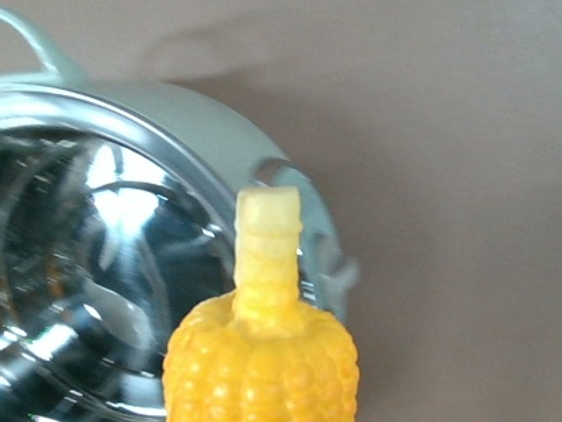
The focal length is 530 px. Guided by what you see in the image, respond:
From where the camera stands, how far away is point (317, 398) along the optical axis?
0.112 metres

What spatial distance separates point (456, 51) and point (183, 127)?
0.175m

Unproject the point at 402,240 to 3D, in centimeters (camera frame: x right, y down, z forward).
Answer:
(7.8, 1.9, 33.9)

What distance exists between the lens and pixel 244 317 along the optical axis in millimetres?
122

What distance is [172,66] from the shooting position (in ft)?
1.135

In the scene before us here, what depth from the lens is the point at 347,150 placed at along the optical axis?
1.097 ft

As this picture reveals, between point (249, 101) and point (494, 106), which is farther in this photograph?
point (249, 101)

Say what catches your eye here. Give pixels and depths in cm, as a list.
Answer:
- corn (261, 409): 10.9 cm

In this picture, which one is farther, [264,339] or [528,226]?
[528,226]

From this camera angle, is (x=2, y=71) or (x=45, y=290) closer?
(x=45, y=290)

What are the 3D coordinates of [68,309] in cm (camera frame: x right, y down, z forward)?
(-13.9, 6.5, 34.3)

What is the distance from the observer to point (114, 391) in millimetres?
334

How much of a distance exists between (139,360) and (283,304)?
9.90 inches

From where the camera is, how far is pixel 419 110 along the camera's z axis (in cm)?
32.2

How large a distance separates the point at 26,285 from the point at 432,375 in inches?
10.77

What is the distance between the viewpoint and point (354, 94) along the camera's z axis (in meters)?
0.327

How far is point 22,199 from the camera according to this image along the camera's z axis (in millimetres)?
310

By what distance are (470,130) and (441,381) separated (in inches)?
6.69
